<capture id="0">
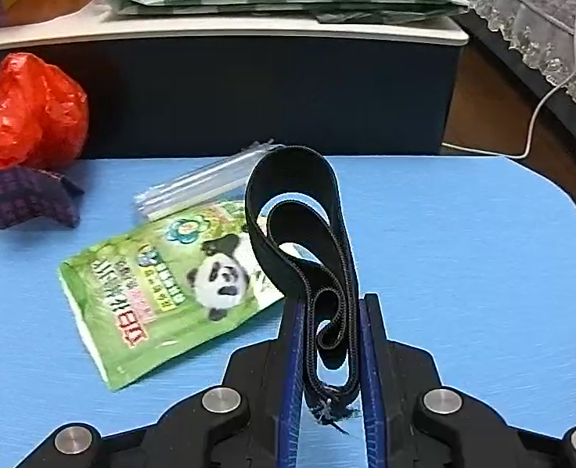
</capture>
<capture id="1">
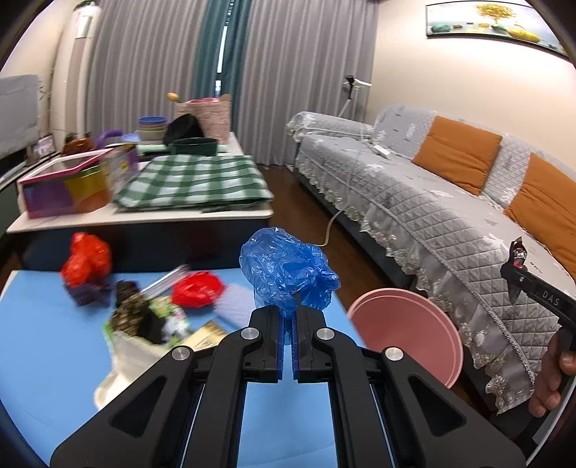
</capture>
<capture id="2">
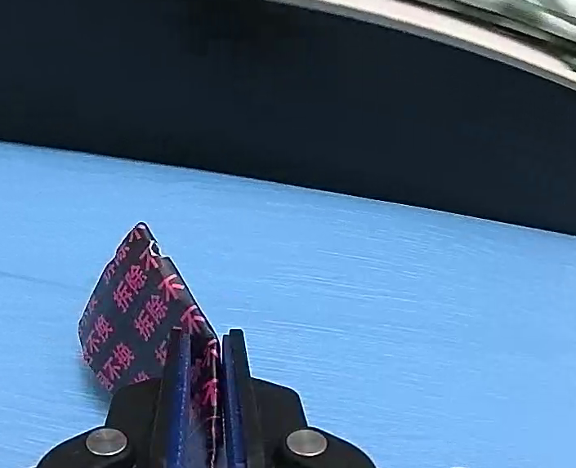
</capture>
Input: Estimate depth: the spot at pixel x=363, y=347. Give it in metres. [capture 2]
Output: 0.203 meters.
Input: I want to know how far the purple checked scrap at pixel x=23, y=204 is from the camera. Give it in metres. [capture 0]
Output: 0.287 meters.
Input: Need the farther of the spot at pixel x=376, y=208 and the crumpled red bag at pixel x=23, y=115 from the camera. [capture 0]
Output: The spot at pixel x=376, y=208.
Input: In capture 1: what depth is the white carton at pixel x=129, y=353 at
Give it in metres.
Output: 0.147 meters.
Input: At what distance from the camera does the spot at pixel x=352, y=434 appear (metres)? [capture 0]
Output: 0.199 meters.
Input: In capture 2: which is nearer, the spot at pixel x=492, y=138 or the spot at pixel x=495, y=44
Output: The spot at pixel x=495, y=44.
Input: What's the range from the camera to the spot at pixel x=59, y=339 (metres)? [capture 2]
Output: 0.170 meters.
